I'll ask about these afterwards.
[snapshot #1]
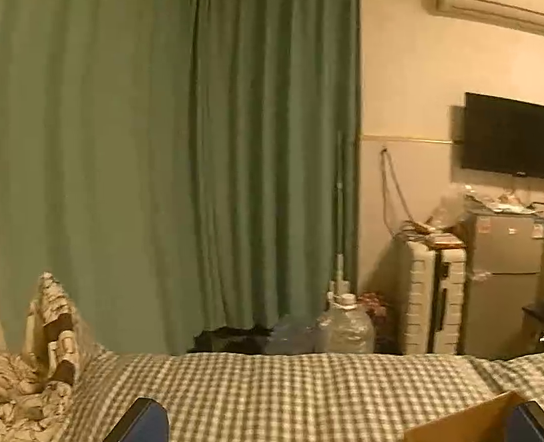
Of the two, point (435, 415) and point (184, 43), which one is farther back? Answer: When point (435, 415) and point (184, 43) are compared by camera distance, the farther is point (184, 43).
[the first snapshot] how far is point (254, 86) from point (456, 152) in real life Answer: Point (254, 86) lies at a distance from point (456, 152) of about 1.18 m.
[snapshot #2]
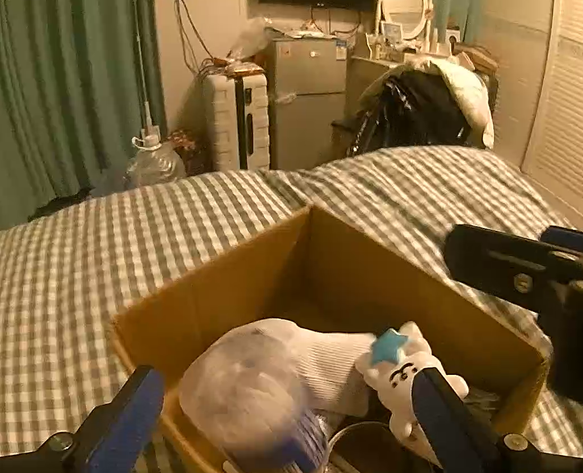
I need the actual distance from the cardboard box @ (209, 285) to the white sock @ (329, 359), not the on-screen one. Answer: Measured point to point, the cardboard box @ (209, 285) and the white sock @ (329, 359) are 0.10 m apart.
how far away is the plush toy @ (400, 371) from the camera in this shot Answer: The depth at the plush toy @ (400, 371) is 0.20 m.
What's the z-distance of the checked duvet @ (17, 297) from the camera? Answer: From the lens, the checked duvet @ (17, 297) is about 0.31 m away.
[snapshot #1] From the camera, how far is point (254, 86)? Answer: Along the camera's viewing axis, point (254, 86) is 2.25 m out.
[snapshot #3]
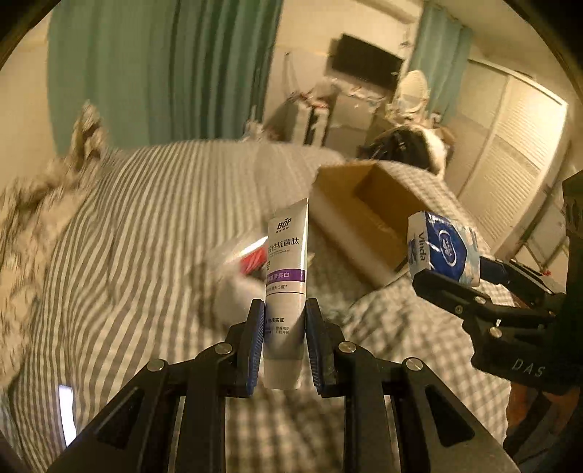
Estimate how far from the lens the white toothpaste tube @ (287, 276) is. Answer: In this image, the depth of the white toothpaste tube @ (287, 276) is roughly 0.11 m.
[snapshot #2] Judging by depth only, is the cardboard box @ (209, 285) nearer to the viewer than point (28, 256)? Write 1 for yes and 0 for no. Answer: 1
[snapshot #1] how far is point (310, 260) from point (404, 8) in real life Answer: Point (310, 260) lies at a distance from point (404, 8) of about 1.57 m.
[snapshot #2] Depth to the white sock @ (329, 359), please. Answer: The distance from the camera to the white sock @ (329, 359) is 0.23 m.
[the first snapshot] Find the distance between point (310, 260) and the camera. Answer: The photo places point (310, 260) at a depth of 2.33 m.
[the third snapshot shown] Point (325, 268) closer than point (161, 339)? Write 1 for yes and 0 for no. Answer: 0
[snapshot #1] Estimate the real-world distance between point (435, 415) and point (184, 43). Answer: The real-world distance between point (435, 415) and point (184, 43) is approximately 2.16 m.
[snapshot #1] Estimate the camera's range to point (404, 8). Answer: The camera's distance to point (404, 8) comes out to 2.05 m.
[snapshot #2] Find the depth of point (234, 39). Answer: Point (234, 39) has a depth from the camera of 1.72 m.
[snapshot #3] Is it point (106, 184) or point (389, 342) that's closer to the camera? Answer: Checking point (106, 184) against point (389, 342), the one with less depth is point (389, 342).
